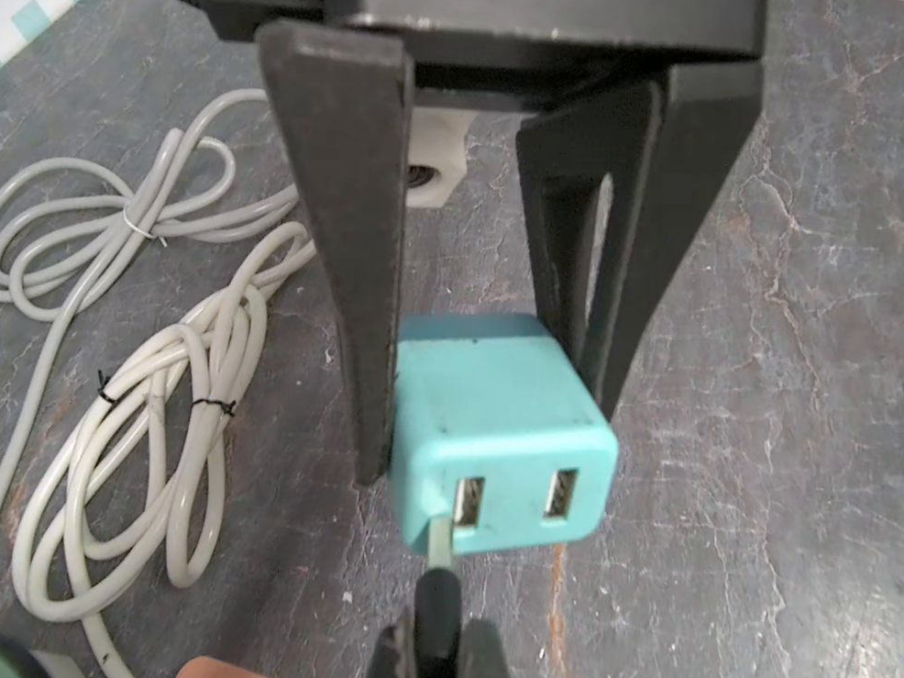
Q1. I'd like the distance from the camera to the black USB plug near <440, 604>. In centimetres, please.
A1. 9.3 centimetres

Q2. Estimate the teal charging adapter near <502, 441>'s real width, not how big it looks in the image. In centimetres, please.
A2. 4.0 centimetres

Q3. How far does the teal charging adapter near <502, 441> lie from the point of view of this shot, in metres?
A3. 0.108 metres

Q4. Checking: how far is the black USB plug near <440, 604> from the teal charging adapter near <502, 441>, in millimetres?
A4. 28 millimetres

